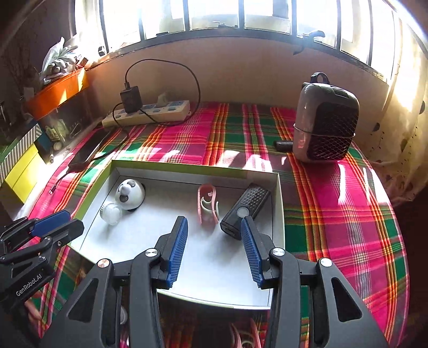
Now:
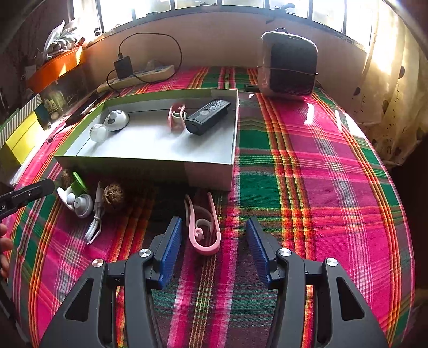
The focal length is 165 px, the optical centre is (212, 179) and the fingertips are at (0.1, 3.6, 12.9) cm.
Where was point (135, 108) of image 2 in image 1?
[151, 176]
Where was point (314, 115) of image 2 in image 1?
[346, 185]
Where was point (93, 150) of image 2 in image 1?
[106, 235]
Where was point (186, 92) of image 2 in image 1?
[216, 169]
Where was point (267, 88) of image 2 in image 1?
[303, 153]
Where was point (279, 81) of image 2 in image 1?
[318, 149]
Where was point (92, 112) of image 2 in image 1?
[100, 170]
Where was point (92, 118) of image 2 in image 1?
[100, 183]
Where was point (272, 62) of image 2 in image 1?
[315, 125]
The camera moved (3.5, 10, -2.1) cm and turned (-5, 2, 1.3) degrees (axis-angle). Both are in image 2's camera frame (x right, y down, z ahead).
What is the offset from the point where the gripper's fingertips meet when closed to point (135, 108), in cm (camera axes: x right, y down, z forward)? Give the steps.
Match in image 1: (151, 176)
Lens distortion: too large to triangulate
Estimated depth ≈ 24.2 cm
Right of the camera ≈ -13.3 cm
Down from the camera ≈ -12.2 cm
From the fingertips = (right, down, depth) − fingertips = (-13.3, -12.2, 24.2) − (0.1, 3.6, 12.9) = (-13.4, -15.8, 11.3) cm
Would closing now pinch that exact spot? no
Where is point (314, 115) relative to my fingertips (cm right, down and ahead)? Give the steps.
Match in image 1: (346, 185)
Lens distortion: too large to triangulate
Estimated depth ≈ 23.7 cm
Right of the camera ≈ 18.2 cm
Down from the camera ≈ -11.4 cm
From the fingertips = (right, down, depth) − fingertips = (18.2, -11.4, 23.7) − (0.1, 3.6, 12.9) = (18.1, -15.0, 10.8) cm
Would closing now pinch that exact spot? no
